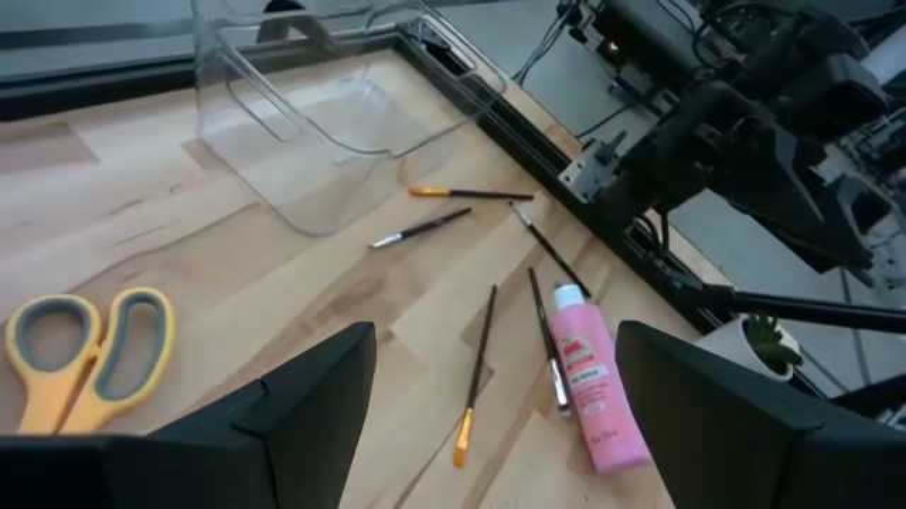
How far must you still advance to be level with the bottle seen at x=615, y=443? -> 7.2 inches.
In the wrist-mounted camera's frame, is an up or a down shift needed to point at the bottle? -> Down.
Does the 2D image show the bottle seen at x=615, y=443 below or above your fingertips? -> Below.
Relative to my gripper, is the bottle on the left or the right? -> Right.
